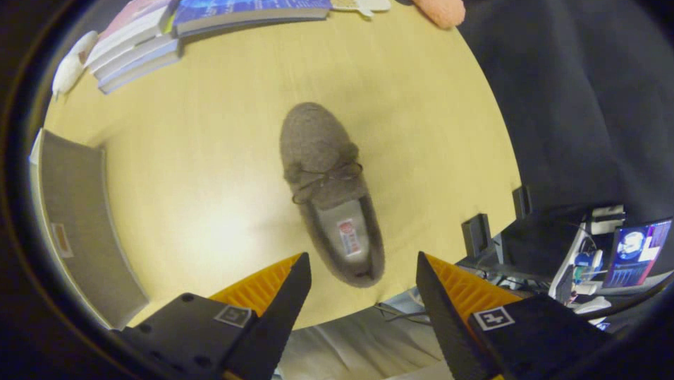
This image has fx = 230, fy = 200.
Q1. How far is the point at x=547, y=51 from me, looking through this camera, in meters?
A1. 0.398 m.

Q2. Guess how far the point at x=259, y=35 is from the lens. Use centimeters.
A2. 27.3 cm.

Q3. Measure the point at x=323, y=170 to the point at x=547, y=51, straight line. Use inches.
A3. 36.5 in.

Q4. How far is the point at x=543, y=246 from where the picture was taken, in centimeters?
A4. 87.2 cm.

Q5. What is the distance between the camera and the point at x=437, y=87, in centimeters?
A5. 35.4 cm.

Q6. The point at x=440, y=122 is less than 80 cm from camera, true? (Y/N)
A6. Y.

